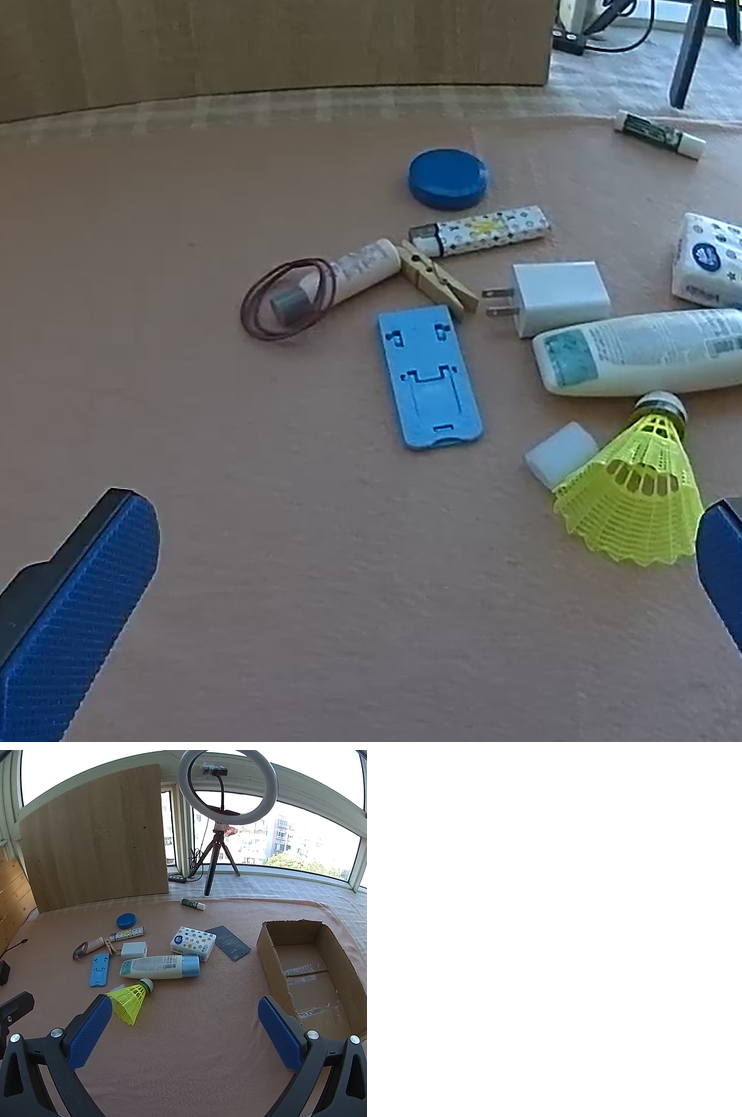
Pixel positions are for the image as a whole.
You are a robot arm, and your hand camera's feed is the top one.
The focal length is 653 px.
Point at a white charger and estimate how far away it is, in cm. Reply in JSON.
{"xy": [559, 298], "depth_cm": 32.7}
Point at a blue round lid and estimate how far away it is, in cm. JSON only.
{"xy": [449, 177], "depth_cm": 40.1}
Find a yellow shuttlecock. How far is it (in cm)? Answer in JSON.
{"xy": [638, 483], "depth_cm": 24.3}
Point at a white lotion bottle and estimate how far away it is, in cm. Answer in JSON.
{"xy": [660, 353], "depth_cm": 30.1}
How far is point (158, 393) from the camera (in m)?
0.30
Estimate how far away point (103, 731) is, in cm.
19.5
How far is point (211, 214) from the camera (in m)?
0.39
